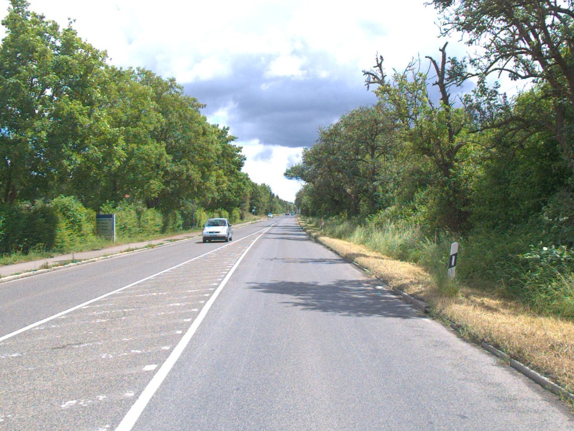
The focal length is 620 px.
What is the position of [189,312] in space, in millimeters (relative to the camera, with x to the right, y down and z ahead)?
(-1586, 1504, 10171)

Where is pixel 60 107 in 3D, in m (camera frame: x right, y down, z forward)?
(-8.96, -4.08, 24.80)

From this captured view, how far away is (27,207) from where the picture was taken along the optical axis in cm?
2989

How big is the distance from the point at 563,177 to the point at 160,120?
34700 millimetres

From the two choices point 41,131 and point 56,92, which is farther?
point 56,92

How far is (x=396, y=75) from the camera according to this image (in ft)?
72.0

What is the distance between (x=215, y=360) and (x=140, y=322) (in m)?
2.66

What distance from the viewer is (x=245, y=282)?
49.3 ft

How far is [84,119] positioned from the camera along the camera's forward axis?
25192 mm

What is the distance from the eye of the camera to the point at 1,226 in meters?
24.2

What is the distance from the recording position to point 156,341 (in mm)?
7744

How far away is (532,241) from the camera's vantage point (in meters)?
13.9

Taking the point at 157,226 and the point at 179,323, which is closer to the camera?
the point at 179,323

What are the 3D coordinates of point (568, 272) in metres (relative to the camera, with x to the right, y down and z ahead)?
(5.14, 0.99, 11.30)

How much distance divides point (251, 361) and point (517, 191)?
1150 centimetres

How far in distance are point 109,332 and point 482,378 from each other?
4.86 m

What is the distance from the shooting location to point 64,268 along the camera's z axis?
20776 mm

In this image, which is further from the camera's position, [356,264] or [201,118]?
[201,118]

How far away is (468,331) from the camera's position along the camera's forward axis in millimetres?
8293

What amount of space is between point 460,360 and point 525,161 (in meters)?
10.2

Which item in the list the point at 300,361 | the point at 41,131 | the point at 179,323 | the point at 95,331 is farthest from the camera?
the point at 41,131

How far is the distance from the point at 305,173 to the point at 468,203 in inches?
2167

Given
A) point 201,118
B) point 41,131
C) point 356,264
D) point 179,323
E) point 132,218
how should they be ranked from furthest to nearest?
point 201,118 > point 132,218 > point 41,131 > point 356,264 > point 179,323
